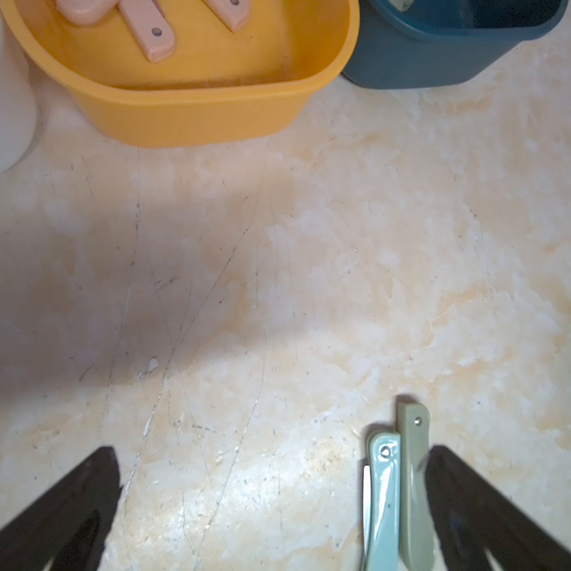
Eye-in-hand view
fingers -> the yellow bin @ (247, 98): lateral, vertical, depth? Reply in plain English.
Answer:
To touch the yellow bin, the robot must shift its gripper 9 mm to the left, 92 mm up and 106 mm forward.
